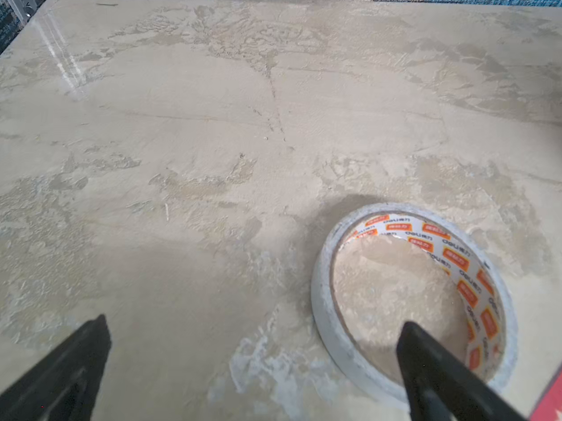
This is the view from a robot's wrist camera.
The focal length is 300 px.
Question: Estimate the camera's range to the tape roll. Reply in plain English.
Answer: I'd estimate 17.0 cm.

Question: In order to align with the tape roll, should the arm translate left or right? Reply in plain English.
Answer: Right, that's it.

